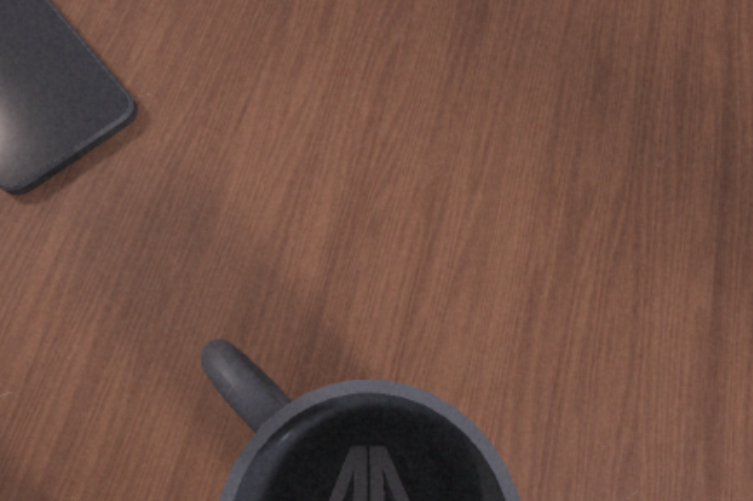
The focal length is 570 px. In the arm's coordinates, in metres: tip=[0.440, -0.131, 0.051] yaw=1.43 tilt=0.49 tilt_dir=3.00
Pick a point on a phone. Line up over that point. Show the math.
Phone: at (11, 68)
Going straight down, the gripper lands at: (367, 455)
Offset right in the image ≈ -0.177 m
Offset up in the image ≈ 0.184 m
Image right, in the arm's axes = (cos(yaw), sin(yaw)) = (cos(1.43), sin(1.43)) = (0.140, 0.990)
Image up, in the arm's axes = (-sin(yaw), cos(yaw)) = (-0.990, 0.140)
Move = offset right * image right + offset up * image up = -0.177 * (0.140, 0.990) + 0.184 * (-0.990, 0.140) = (-0.207, -0.149) m
Goal = tip + move = (0.440, -0.131) + (-0.207, -0.149) = (0.233, -0.280) m
Distance to move = sqrt((-0.207)^2 + (-0.149)^2) = 0.255 m
Already lined up (within 0.02 m)? 0.255 >= 0.02, so no
